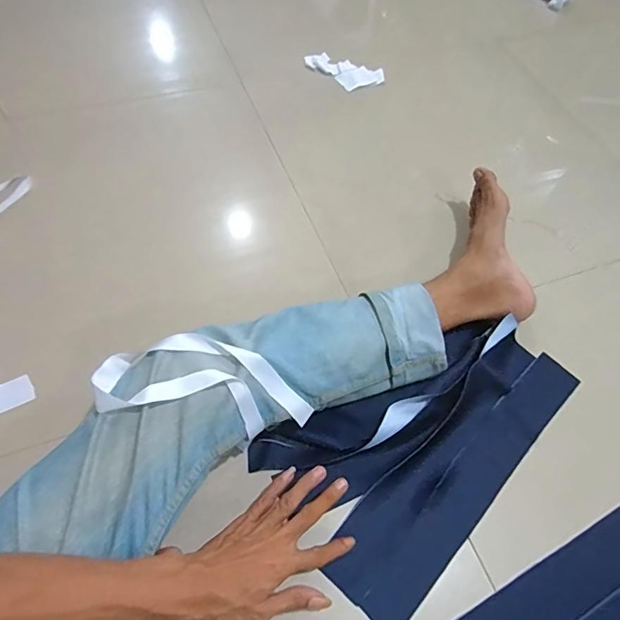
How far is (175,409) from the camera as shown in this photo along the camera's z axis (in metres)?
0.454

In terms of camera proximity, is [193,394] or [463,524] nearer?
[193,394]

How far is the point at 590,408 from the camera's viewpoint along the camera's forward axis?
612 millimetres

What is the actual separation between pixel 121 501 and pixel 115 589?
7.0 cm

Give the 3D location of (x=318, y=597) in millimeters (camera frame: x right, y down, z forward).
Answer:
(8, 271, 446)

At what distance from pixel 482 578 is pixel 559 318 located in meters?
0.362

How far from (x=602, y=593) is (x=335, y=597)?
0.932 feet

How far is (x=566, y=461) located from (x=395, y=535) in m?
0.233

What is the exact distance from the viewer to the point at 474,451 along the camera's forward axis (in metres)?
0.557

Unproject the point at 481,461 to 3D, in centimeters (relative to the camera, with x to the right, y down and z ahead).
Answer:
(20.1, 17.8, 55.3)

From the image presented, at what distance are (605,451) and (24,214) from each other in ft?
2.822

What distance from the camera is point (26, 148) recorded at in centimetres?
76.5

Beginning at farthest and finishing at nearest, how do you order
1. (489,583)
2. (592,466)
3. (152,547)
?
(592,466) > (489,583) > (152,547)

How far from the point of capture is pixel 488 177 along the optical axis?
71.0 cm

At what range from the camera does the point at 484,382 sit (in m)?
0.596

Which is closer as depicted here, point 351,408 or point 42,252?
point 351,408

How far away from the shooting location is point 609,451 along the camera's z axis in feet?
1.915

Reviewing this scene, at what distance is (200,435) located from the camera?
1.503ft

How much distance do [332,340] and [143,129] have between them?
0.530m

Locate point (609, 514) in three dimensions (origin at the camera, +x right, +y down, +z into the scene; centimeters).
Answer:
(34.2, 23.3, 53.8)

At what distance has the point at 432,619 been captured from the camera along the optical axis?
46.8 centimetres

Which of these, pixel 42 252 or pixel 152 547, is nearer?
pixel 152 547

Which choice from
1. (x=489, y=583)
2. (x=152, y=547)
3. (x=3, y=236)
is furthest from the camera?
(x=3, y=236)
